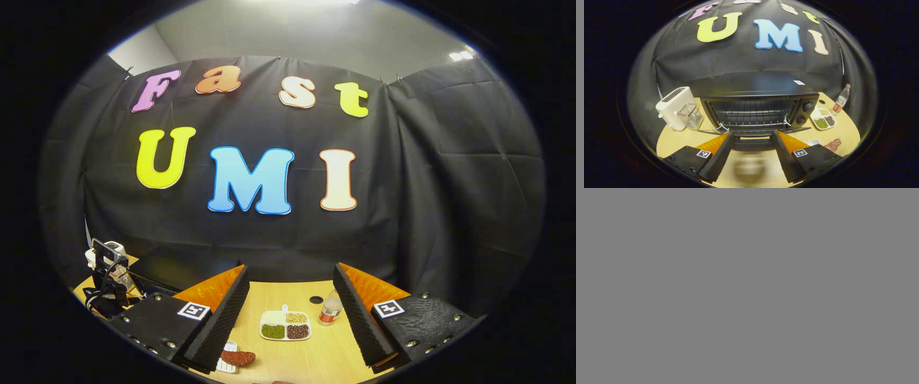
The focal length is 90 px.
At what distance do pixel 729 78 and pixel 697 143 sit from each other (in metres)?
0.33

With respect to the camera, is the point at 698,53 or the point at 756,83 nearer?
the point at 756,83

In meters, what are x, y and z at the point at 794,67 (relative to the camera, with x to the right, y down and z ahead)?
(0.305, -0.232, 0.507)

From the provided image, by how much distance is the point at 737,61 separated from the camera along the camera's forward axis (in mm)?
484

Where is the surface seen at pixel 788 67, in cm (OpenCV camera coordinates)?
(25.5, -22.3, 51.2)

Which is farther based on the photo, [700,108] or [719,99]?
[700,108]

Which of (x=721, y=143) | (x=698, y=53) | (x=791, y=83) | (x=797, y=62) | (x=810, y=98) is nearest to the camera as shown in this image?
(x=721, y=143)

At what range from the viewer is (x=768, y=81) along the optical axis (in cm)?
27.3

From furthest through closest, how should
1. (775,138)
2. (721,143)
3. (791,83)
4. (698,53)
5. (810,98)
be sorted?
(698,53), (791,83), (810,98), (775,138), (721,143)

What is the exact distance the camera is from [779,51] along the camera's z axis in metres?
0.46

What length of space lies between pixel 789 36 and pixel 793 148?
2.141ft

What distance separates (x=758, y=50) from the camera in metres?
0.45

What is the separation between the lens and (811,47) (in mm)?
400

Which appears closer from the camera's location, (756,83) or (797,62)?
(756,83)

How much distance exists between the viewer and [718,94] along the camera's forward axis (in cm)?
20.7

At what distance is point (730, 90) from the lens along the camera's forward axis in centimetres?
22.3

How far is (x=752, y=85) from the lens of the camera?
24.7 centimetres

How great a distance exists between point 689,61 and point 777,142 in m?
0.68

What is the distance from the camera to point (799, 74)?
53.2cm

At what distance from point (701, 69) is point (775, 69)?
50.4 cm

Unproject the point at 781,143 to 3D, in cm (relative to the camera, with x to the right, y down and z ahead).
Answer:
(4.2, 7.6, 9.4)

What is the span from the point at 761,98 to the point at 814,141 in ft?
0.93

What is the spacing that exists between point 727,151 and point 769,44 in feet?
1.96
